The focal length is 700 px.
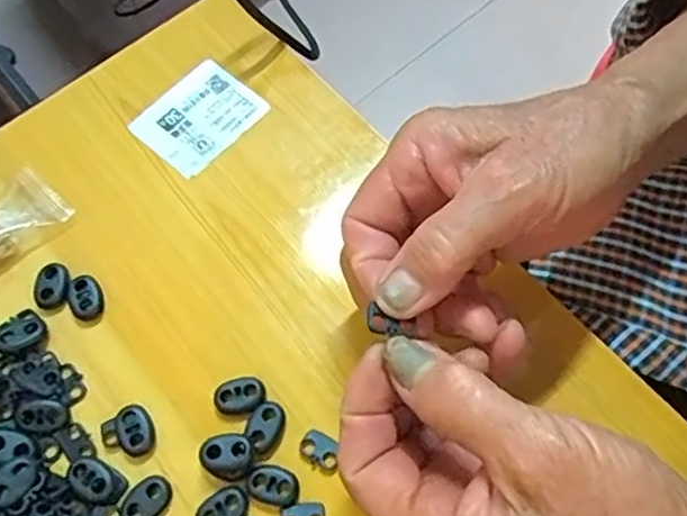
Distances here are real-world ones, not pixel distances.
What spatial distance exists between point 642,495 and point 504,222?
0.09 metres

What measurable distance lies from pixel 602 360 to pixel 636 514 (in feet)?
0.37

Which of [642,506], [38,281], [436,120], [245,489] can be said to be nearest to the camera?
[642,506]

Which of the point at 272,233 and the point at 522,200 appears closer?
the point at 522,200

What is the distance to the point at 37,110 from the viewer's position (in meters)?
0.37

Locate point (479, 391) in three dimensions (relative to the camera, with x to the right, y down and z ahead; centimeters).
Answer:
(4.3, 4.2, 22.0)

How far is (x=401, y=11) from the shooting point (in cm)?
159.7

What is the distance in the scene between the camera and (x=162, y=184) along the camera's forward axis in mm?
356

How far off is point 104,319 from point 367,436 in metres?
0.15

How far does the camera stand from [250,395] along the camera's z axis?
0.31m

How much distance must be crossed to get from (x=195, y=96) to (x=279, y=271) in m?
0.11

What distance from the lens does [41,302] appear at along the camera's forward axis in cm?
33.1

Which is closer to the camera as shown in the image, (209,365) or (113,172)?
(209,365)

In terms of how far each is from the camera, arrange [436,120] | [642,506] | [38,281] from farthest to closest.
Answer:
[38,281]
[436,120]
[642,506]

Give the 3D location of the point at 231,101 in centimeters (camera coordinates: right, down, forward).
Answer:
(-6.0, -8.4, 37.4)

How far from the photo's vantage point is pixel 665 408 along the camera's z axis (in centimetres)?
30.6

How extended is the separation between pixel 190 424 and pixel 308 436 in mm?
51

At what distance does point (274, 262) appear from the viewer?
339mm

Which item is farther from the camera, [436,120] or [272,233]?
[272,233]

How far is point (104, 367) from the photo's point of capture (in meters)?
0.32

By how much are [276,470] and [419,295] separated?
0.11m

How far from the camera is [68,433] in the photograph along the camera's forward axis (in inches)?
12.13

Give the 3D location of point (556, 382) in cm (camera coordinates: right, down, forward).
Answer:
(9.4, 5.5, 30.8)
